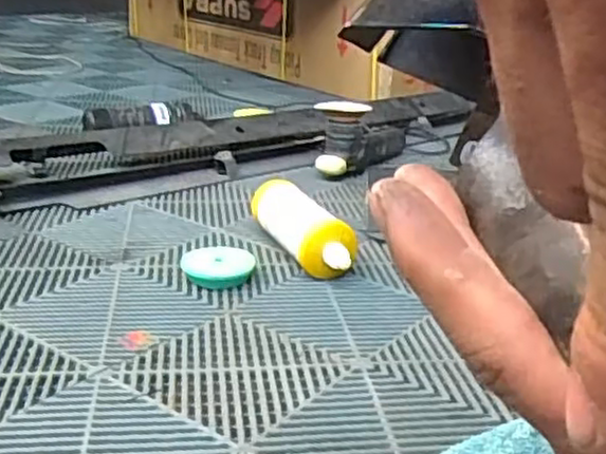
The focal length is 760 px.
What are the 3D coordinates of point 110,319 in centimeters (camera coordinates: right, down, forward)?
(-22.6, 10.9, 89.9)

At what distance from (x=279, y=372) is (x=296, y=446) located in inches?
5.02

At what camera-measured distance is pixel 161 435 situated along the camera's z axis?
0.70 m

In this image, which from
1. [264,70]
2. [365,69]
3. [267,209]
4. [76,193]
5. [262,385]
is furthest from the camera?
[264,70]

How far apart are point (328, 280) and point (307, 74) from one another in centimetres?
134.7

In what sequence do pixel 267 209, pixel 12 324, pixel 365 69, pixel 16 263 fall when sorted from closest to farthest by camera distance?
pixel 12 324 < pixel 16 263 < pixel 267 209 < pixel 365 69

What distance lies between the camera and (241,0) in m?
2.37

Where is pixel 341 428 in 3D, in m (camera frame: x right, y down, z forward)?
(0.036, 0.191, 0.723)

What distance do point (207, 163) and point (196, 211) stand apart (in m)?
0.22

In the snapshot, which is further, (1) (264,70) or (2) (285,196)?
(1) (264,70)

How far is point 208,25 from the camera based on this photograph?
8.308 feet

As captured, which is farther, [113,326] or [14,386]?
[113,326]

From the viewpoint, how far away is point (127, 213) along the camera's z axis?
1.22 metres

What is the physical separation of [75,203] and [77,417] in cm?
59.7

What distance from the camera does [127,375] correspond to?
79.1 centimetres

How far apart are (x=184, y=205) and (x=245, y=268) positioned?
311mm

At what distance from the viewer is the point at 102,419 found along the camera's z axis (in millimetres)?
722

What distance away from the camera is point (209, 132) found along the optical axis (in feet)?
5.10

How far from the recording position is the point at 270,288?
100.9 centimetres

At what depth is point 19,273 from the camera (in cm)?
101.0

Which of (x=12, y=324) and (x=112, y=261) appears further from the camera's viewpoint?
(x=112, y=261)

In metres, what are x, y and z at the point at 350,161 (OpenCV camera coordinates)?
(0.090, -0.125, 1.439)
